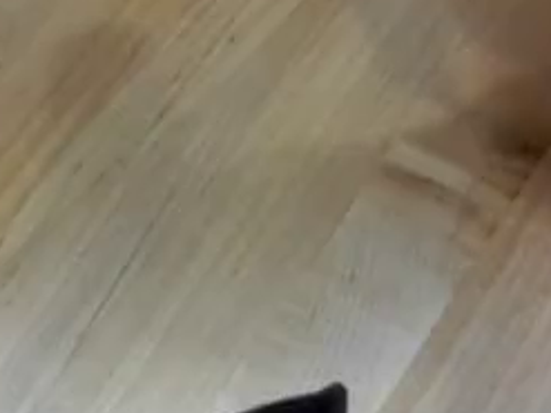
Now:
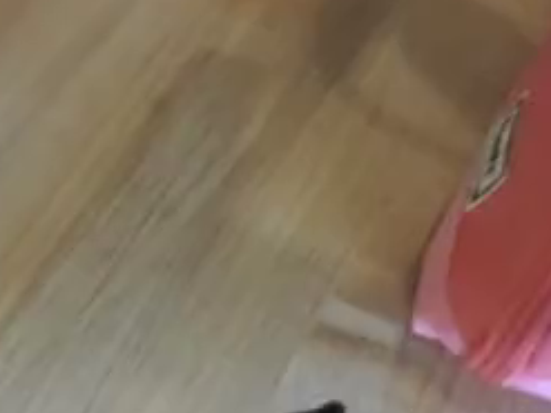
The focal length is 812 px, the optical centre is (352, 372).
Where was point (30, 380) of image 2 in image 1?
[94, 195]
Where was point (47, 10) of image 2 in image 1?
out of view
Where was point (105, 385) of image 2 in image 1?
[169, 205]
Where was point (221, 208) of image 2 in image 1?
[294, 39]
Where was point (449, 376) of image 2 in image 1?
[513, 225]
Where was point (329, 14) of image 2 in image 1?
out of view
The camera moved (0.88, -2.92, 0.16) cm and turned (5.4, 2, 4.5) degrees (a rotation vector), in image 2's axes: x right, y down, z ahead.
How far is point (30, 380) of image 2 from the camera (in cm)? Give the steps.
Match in image 1: (94, 195)
Lens distortion: small
With the camera's turn undone = (94, 195) rotated by (-5.4, -2, -4.5) degrees = (56, 294)
Shift in y = 294 − 380 = -86 px
Pixels from centre = 294 − 372 = -78 px
Depth = (focal length × move down − pixels from centre × move ahead) / shift = (812 × (-2.92) − (-78) × 0.16) / (-86) = (-2371.04 − (-12.48)) / (-86) = -2358.56 / (-86) = 27.4 cm
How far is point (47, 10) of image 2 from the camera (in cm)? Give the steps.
Match in image 1: out of view, so can't triangulate
Depth ≈ 33.5 cm
